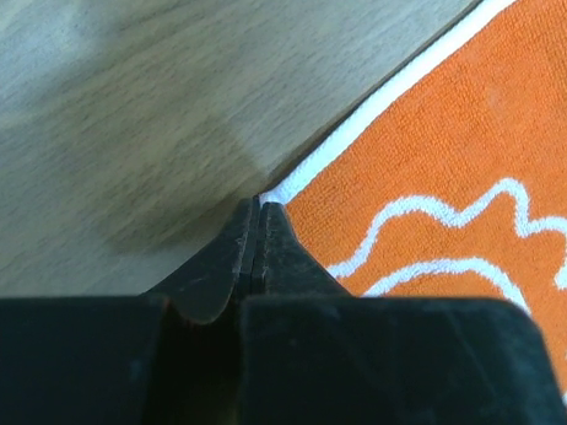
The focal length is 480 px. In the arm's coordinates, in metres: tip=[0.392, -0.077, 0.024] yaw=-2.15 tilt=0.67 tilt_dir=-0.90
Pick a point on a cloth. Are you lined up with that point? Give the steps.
Cloth: at (502, 171)
Going straight down, the gripper lands at: (257, 200)
Error right in the image: about 0.094 m
Error up in the image: about 0.003 m
Image right, in the arm's axes = (cos(yaw), sin(yaw)) = (cos(-2.15), sin(-2.15)) = (-0.547, -0.837)
Image up, in the arm's axes = (-sin(yaw), cos(yaw)) = (0.837, -0.547)
Move = error right * image right + error up * image up = 0.094 * (-0.547, -0.837) + 0.003 * (0.837, -0.547) = (-0.049, -0.080) m
Target = tip + move = (0.392, -0.077) + (-0.049, -0.080) = (0.343, -0.157) m
Length of the move = sqrt((-0.049)^2 + (-0.080)^2) = 0.094 m
Lined up (within 0.02 m)? 0.094 >= 0.02, so no
